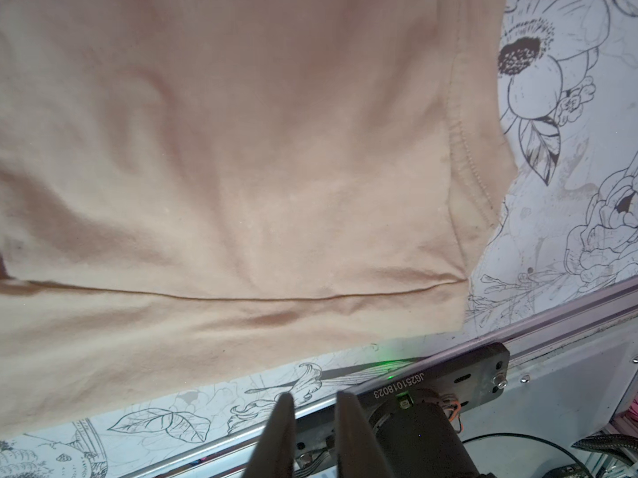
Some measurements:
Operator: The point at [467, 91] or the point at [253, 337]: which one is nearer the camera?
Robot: the point at [467, 91]
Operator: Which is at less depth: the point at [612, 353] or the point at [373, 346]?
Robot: the point at [373, 346]
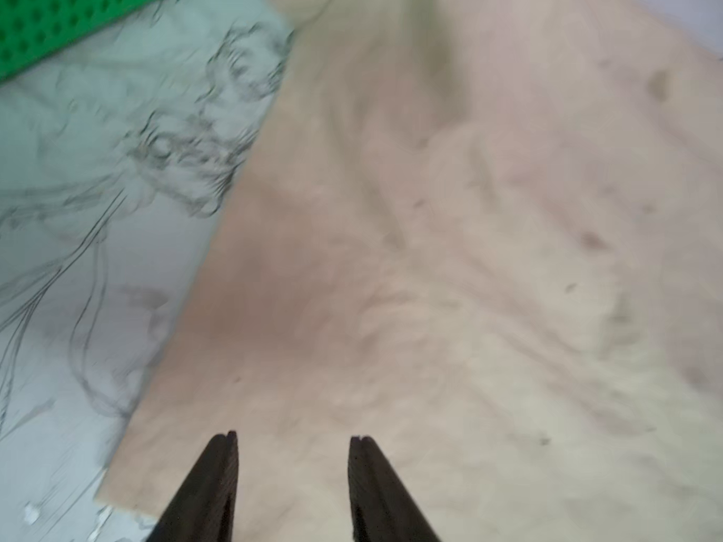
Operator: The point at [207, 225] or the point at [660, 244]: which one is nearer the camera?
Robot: the point at [207, 225]
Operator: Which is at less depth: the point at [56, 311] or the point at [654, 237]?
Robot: the point at [56, 311]
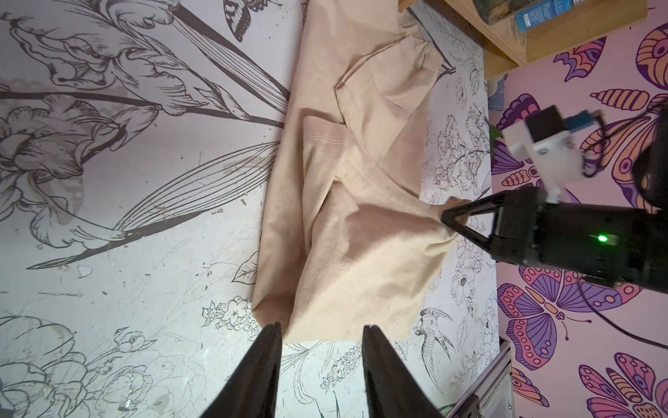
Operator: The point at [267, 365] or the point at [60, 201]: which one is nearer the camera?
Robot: the point at [267, 365]
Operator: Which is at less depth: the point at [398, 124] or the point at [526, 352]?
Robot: the point at [398, 124]
